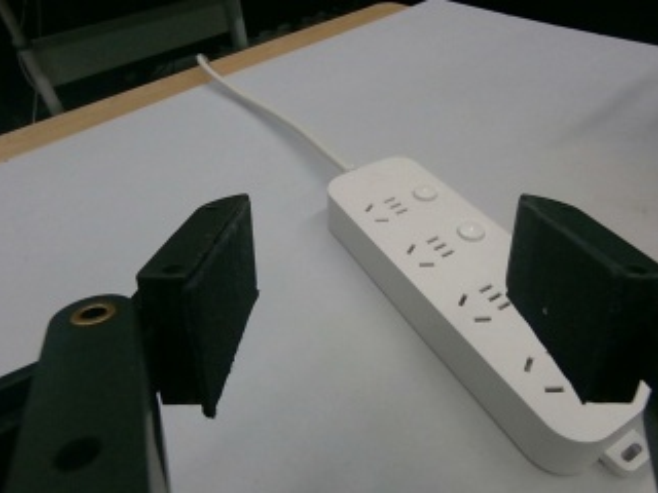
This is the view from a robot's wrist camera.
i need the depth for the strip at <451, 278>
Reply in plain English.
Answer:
Seen from the camera, the strip at <451, 278> lies at a depth of 8.8 in.
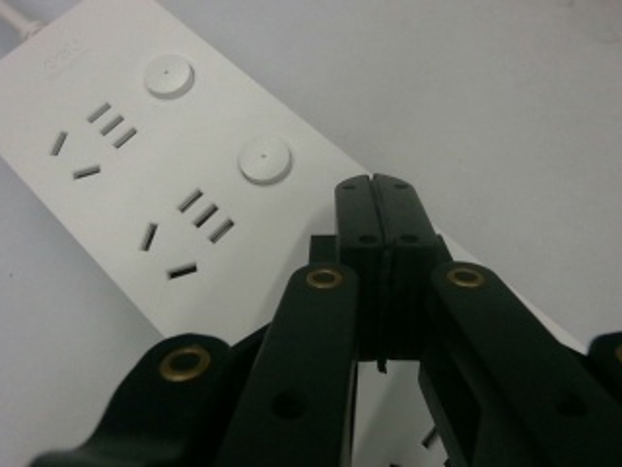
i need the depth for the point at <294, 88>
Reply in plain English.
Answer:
Seen from the camera, the point at <294, 88> lies at a depth of 6.4 in.
